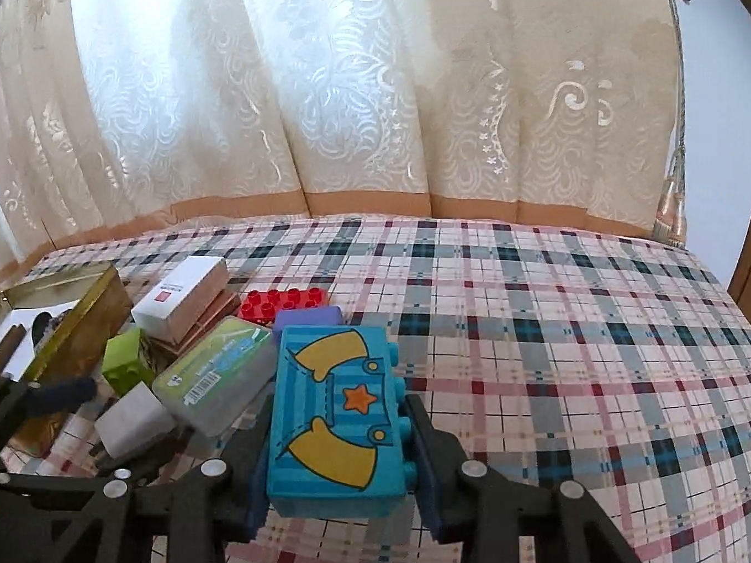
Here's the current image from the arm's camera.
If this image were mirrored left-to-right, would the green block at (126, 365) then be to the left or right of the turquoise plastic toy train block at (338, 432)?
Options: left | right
right
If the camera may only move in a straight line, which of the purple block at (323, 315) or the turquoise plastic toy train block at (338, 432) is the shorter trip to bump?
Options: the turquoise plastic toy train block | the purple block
the turquoise plastic toy train block
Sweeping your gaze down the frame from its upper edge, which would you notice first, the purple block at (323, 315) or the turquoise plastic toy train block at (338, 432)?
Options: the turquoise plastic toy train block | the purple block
the purple block
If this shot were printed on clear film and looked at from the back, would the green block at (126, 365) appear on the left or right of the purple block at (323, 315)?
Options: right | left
right
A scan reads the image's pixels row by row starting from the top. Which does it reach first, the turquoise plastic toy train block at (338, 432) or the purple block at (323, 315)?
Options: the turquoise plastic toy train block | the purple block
the purple block
